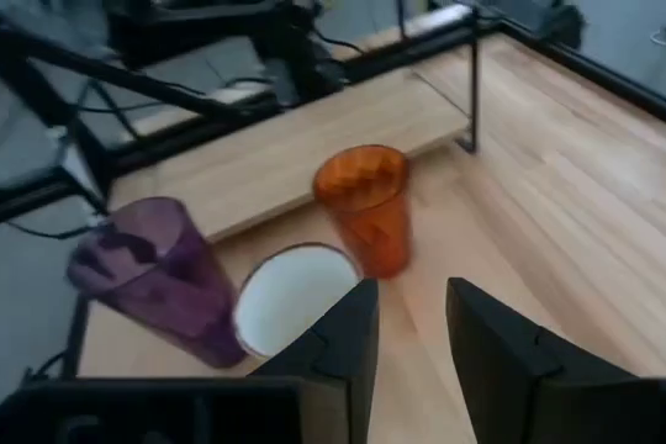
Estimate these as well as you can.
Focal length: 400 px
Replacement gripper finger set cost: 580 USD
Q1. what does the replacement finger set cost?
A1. 580 USD

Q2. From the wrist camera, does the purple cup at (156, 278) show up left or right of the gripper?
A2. Left

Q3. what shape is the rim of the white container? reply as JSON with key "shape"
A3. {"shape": "round"}

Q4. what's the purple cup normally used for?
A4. holding drinks

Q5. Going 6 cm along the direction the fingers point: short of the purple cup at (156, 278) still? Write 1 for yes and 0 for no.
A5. 1

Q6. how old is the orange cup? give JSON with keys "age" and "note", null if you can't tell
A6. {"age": null, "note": "can't tell its age from a photo"}

